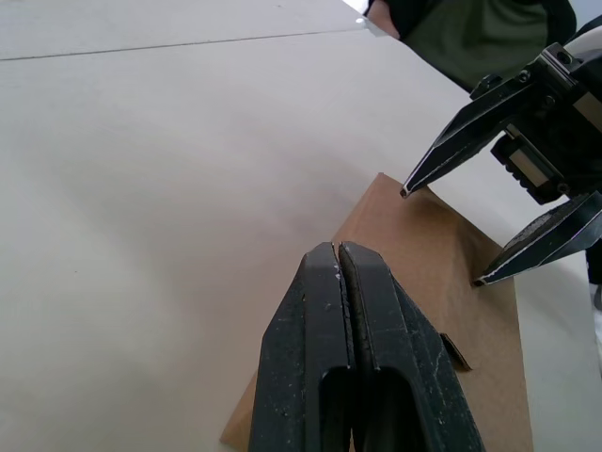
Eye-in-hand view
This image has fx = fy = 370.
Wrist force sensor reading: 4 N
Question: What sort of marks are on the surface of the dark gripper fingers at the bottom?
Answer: They have small pale specks and scuffs on them.

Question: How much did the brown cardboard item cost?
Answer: I can't tell from a photo.

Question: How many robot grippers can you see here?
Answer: There are two grippers in view.

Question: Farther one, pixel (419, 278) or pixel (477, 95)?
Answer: pixel (477, 95)

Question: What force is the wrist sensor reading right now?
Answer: The wrist force sensor is reading 4 N.

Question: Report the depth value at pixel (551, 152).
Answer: Approximately 14.8 cm.

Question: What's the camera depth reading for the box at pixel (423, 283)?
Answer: 11.5 cm from the camera.

